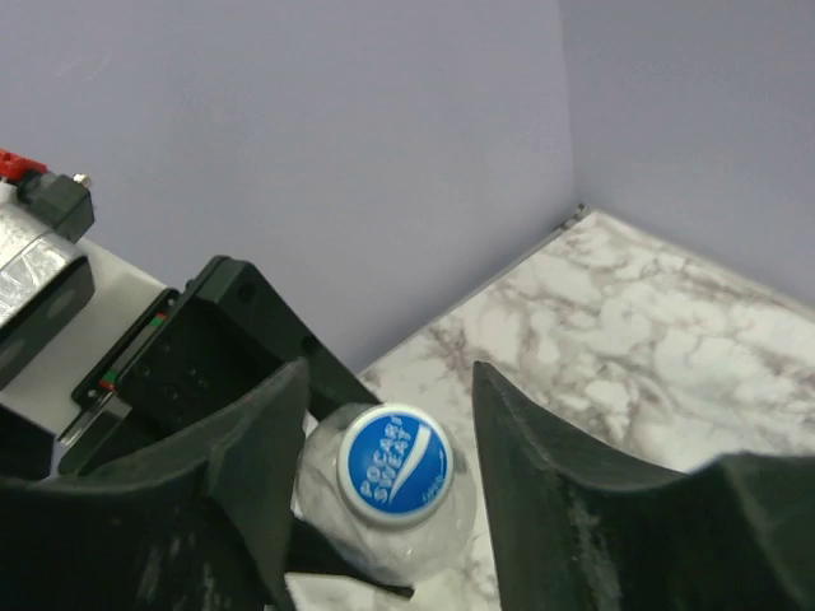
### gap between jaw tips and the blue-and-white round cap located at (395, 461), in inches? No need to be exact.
That's about 1in.

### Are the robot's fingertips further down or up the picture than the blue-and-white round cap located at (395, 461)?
The robot's fingertips are further up in the picture.

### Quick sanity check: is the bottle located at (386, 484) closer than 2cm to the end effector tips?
no

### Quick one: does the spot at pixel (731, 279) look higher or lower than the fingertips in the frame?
The spot at pixel (731, 279) is higher in the frame.

